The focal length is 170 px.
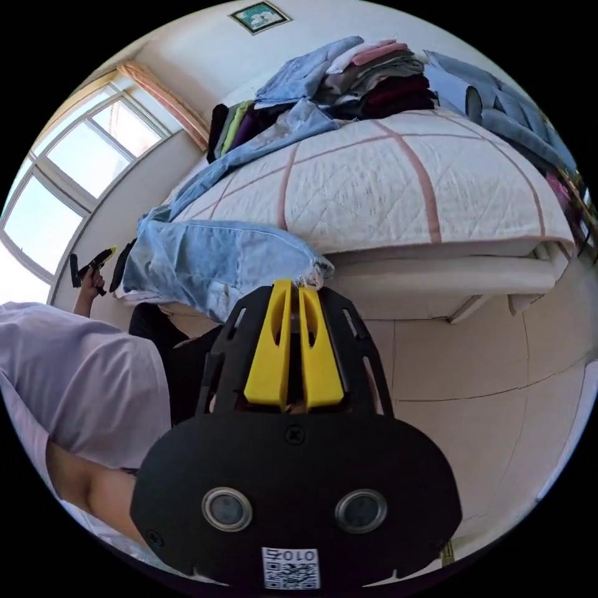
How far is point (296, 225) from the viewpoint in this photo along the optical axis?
222 mm
